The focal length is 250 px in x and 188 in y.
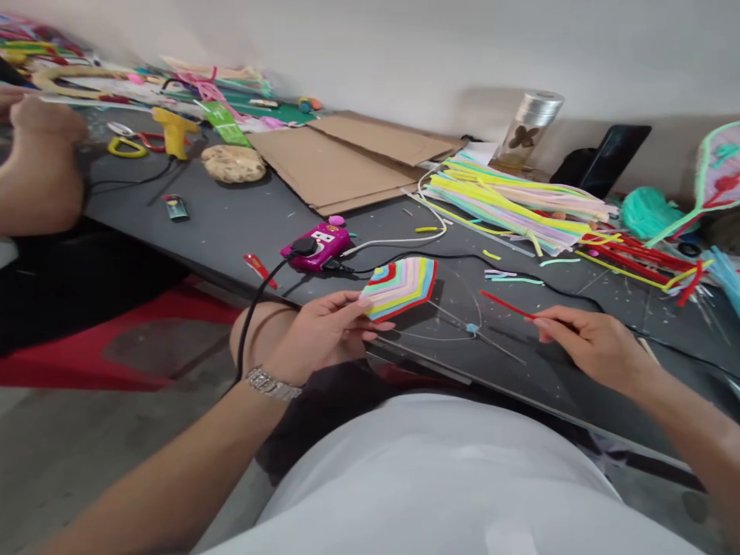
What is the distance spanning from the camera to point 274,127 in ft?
2.00

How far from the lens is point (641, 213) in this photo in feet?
1.27

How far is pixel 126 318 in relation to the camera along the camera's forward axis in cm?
69.1

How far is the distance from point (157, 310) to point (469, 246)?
771 mm

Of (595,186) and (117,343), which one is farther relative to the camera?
(117,343)

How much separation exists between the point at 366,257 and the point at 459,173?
0.29 m

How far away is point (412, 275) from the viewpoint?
331 mm

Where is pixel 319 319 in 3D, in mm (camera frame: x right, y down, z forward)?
(-51, 60, 281)

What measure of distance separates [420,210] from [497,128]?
0.36 meters

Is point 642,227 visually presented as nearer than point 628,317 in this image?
No

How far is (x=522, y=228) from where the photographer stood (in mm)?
393

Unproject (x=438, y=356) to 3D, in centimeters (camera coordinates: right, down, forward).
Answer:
(8.7, 13.2, 30.4)

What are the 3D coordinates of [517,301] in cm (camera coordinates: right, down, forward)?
(22.0, 4.9, 34.2)

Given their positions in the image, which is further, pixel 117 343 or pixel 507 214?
pixel 117 343

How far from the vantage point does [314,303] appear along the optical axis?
0.31m

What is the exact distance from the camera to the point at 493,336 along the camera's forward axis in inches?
12.38

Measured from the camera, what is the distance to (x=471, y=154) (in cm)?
51.9

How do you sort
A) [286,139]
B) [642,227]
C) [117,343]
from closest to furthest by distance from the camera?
[642,227], [286,139], [117,343]

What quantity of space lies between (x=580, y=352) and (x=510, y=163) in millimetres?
528

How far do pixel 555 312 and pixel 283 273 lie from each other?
1.214 ft

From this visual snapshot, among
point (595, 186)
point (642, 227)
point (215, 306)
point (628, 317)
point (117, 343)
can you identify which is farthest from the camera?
point (117, 343)

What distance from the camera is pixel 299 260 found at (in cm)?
37.9

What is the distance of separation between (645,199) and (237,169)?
2.513 feet
